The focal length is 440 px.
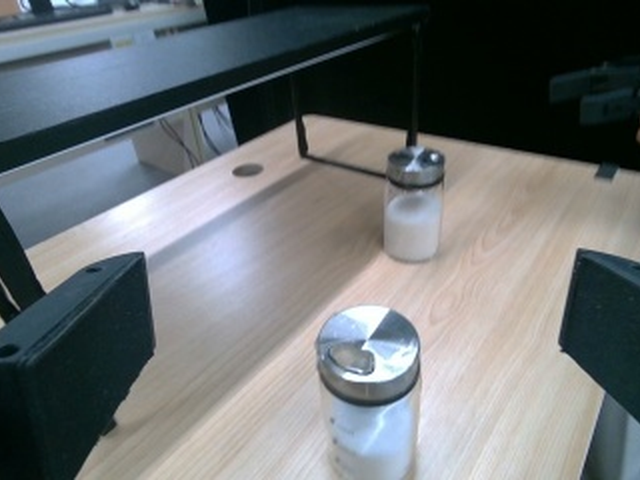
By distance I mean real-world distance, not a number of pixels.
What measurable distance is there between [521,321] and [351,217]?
0.813 feet

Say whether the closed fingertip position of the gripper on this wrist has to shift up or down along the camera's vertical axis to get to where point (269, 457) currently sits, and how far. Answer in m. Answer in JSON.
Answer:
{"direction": "down", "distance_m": 0.148}

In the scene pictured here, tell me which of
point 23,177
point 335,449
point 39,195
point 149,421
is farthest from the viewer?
point 39,195

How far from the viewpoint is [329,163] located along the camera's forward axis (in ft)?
2.332

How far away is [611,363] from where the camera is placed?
0.280 feet

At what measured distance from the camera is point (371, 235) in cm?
53.1

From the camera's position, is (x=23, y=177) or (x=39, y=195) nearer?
(x=23, y=177)

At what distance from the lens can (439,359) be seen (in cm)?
36.9

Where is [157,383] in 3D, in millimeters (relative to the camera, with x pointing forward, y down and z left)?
(374, 125, 142)

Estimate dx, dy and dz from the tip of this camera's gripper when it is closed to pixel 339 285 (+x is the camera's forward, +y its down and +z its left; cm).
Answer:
(34.6, 4.0, -1.3)

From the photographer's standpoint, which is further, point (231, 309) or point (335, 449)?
point (231, 309)

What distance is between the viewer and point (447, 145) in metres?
0.724

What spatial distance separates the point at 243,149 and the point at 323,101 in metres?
0.869

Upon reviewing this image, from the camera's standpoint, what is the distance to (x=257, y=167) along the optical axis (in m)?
0.732

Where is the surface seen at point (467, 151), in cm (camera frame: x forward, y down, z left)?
(70.3, -14.3, -23.5)

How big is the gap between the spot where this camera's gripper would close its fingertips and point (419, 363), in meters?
0.159

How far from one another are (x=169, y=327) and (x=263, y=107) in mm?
1474

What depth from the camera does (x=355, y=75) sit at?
1.440 m

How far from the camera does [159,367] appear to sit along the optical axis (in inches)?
15.29

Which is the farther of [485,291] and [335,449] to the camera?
[485,291]

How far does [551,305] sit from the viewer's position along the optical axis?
0.409 metres

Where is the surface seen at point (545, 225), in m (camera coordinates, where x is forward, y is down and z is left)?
(0.515, -0.018, -0.263)

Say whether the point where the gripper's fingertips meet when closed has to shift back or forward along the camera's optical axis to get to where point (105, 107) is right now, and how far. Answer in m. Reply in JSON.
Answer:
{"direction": "forward", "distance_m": 0.156}

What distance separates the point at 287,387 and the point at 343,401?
0.415 ft

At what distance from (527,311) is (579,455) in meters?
0.137

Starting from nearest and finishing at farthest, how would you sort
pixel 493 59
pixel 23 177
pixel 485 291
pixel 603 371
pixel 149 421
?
1. pixel 603 371
2. pixel 149 421
3. pixel 485 291
4. pixel 493 59
5. pixel 23 177

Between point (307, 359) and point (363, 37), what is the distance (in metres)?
0.314
